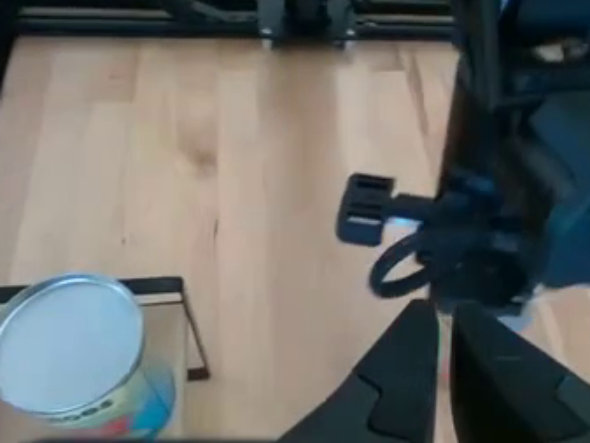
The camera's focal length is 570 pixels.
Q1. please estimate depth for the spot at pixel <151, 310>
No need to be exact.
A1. 38 centimetres.

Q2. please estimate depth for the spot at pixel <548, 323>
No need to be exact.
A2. 55 centimetres.

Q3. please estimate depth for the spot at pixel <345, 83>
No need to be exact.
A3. 72 centimetres.

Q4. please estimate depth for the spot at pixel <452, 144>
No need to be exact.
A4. 32 centimetres.

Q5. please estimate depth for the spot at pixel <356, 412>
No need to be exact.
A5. 7 centimetres.

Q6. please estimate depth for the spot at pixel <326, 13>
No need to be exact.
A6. 74 centimetres.

